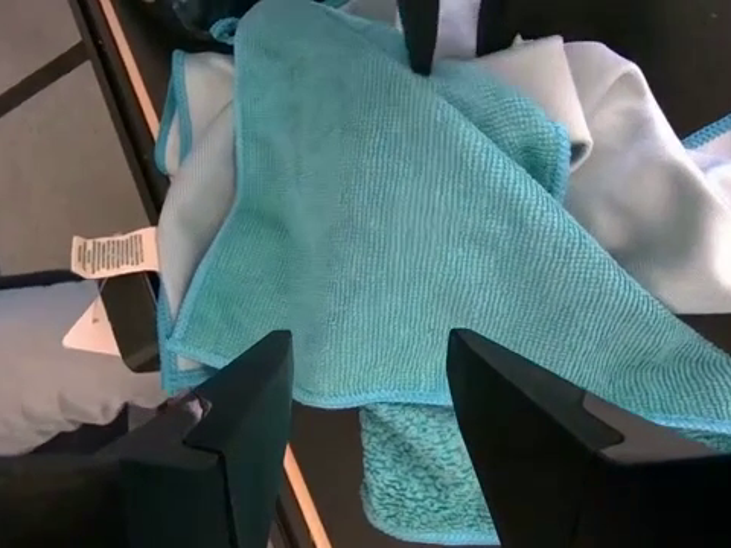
> Find the distance between pixel (x=38, y=305) and the teal towel at (x=414, y=229).
roughly 48.8 cm
> How far back from the lens is the teal towel at (x=414, y=229)?
roughly 17.8 cm
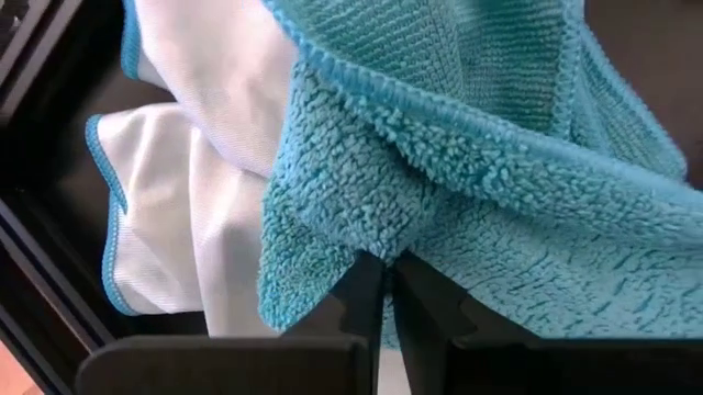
> Find the distance between the pale whitish towel at (x=210, y=221) and the teal microfiber towel at (x=494, y=165).
roughly 10.5 cm
> How far back from the lens is the teal microfiber towel at (x=494, y=165)?
roughly 7.9 cm
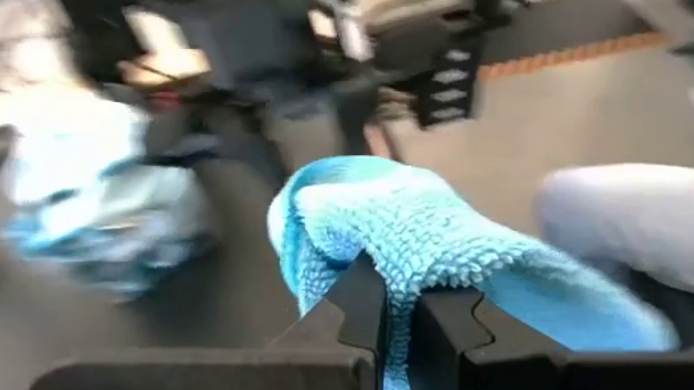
> Find the distance between pixel (x=61, y=345) and pixel (x=356, y=218).
roughly 50.2 cm
> How far back from the lens is pixel (x=61, y=345)?
roughly 46.7 cm
